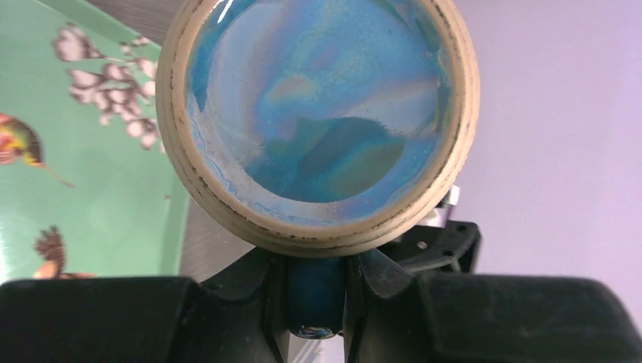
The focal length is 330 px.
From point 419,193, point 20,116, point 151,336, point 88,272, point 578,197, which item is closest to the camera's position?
point 151,336

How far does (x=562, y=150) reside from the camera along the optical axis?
1.733 feet

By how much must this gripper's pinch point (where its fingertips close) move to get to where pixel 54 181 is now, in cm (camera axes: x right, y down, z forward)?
(-19.5, -2.0, 9.1)

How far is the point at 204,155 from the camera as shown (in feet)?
0.284

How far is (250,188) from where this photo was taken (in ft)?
0.298

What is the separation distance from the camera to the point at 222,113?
92 millimetres

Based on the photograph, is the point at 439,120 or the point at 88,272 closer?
the point at 439,120

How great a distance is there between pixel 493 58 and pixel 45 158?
609mm

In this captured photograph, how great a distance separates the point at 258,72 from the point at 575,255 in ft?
2.152

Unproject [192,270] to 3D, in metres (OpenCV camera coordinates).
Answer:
(-0.152, 0.103, 0.386)

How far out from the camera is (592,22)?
0.491 metres

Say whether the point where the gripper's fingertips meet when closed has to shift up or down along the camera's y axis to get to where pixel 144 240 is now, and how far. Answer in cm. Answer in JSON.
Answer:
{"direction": "down", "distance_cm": 3.8}

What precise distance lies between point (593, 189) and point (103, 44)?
0.680m

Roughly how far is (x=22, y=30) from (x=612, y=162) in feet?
2.355

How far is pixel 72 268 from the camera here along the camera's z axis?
10.12 inches

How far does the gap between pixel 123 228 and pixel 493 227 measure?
0.580 m

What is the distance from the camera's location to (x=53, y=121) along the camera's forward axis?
0.236 m

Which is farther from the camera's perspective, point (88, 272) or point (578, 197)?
point (578, 197)

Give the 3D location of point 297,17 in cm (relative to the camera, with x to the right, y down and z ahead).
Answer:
(-0.6, -4.5, 8.9)

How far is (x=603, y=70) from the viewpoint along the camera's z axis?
0.493m

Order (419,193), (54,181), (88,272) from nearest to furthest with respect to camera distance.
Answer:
(419,193), (54,181), (88,272)

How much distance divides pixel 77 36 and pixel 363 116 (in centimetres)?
26.7

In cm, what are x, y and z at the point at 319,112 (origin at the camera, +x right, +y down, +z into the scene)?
(0.0, -2.0, 9.2)

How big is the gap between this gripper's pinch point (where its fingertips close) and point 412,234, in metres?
0.137

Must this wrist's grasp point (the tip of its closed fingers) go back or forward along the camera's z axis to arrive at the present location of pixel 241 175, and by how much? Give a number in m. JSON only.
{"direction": "back", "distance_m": 0.058}

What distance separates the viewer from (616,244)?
51.8 cm
